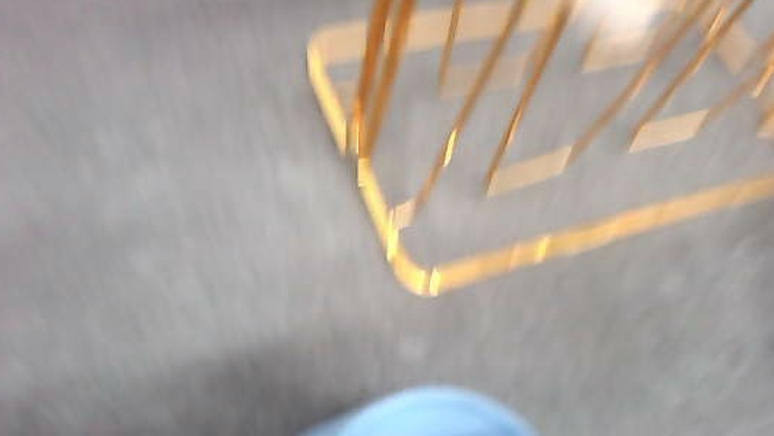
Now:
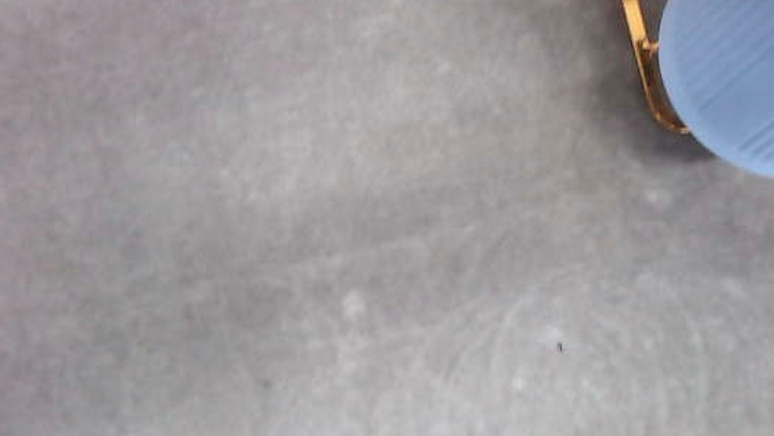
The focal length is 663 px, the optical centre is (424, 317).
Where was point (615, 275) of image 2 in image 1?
hidden
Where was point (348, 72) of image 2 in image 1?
[91, 252]
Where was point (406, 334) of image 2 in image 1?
out of view
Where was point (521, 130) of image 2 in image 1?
[274, 298]
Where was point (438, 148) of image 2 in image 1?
[187, 319]
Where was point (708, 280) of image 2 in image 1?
hidden
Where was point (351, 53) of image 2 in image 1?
[95, 235]
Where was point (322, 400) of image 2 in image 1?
out of view
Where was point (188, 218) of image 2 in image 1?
out of view
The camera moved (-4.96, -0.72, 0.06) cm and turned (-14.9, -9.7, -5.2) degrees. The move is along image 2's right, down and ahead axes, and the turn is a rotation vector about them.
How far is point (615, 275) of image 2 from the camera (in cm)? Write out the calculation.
Same point in image 1: hidden, so can't triangulate
Depth ≈ 26.0 cm
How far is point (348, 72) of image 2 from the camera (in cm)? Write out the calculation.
Same point in image 1: (91, 252)
Lens distortion: small
Without the rotation = (91, 252) rotated by (14.9, 9.7, 5.2) degrees = (220, 54)
Disparity in x = 220 - 348 = -128 px
Pixels from centre = 220 - 424 = -204 px
Depth = (focal length × move right - pixels from centre × move ahead) / disparity = (663 × (-4.96) - (-204) × 0.06) / (-128) = (-3288.48 - (-12.24)) / (-128) = -3276.24 / (-128) = 25.6 cm
